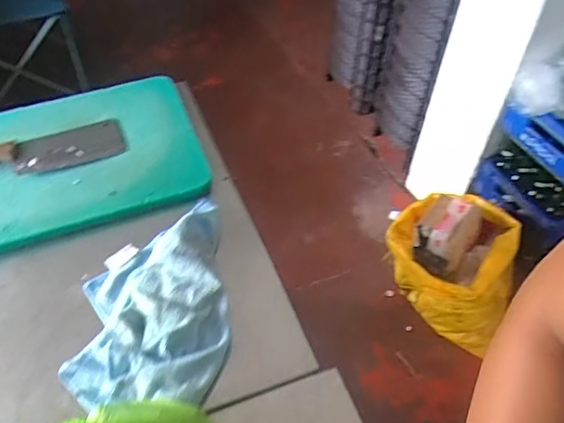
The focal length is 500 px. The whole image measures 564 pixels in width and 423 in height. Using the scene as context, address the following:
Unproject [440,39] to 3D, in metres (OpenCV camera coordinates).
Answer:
(0.471, -0.512, 1.520)

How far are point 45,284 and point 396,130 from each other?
1.447 m

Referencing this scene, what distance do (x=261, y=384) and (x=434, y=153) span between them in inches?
57.35

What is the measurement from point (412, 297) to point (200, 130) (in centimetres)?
85.6

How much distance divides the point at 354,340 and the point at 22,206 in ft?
3.579

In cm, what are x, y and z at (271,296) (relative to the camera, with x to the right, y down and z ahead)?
(-1.4, 10.7, 62.9)

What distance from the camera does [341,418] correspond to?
535 mm

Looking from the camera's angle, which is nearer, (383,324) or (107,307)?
(107,307)

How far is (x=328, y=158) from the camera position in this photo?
1.892 metres

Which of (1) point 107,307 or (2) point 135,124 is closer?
(1) point 107,307

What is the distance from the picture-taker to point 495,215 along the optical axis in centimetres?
132.3

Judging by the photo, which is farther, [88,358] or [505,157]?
[505,157]

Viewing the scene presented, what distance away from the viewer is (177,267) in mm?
642

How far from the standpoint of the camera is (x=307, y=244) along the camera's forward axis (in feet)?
5.624

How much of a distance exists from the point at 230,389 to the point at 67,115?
1.788 ft

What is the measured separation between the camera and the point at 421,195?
6.489ft

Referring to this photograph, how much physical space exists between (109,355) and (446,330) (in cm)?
109.9

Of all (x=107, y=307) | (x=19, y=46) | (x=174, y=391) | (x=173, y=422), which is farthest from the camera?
(x=19, y=46)

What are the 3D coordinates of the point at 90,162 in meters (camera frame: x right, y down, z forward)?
(-0.298, -0.077, 0.763)

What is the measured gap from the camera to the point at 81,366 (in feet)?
1.856

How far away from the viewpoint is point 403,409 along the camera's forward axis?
4.256 ft

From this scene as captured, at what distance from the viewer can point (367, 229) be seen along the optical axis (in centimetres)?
173.3

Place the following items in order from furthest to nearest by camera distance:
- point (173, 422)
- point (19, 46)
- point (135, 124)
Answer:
point (19, 46), point (135, 124), point (173, 422)
